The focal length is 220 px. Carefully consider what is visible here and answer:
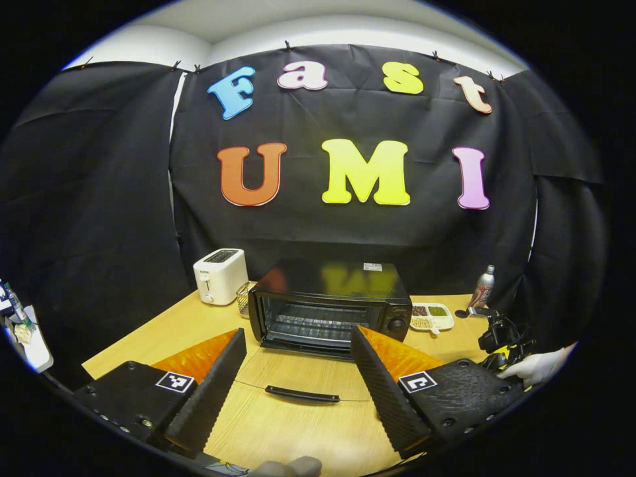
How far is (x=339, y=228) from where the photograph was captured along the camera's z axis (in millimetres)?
779

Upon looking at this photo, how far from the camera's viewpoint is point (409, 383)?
0.064m

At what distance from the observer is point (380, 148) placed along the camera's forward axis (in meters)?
0.705

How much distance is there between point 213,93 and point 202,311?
1.059 m

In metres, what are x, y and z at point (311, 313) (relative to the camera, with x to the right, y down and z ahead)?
(-0.016, 0.221, 0.517)

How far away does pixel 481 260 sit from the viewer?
2.286 ft

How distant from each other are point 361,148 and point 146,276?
103.7cm

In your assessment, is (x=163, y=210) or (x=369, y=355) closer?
(x=369, y=355)

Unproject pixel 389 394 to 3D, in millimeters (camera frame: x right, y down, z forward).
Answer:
(33, 77, 64)

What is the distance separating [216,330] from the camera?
1.536ft

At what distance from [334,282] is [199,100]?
42.57 inches

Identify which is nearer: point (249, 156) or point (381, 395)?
point (381, 395)

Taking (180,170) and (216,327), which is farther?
(180,170)

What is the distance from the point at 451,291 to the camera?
0.752 m

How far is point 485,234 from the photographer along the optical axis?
26.57 inches

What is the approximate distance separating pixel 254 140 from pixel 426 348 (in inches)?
38.63

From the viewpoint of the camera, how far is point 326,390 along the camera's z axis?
306 millimetres

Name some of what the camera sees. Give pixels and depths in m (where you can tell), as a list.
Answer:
- black electric oven (332, 305)
- white toaster (220, 275): 0.558 m
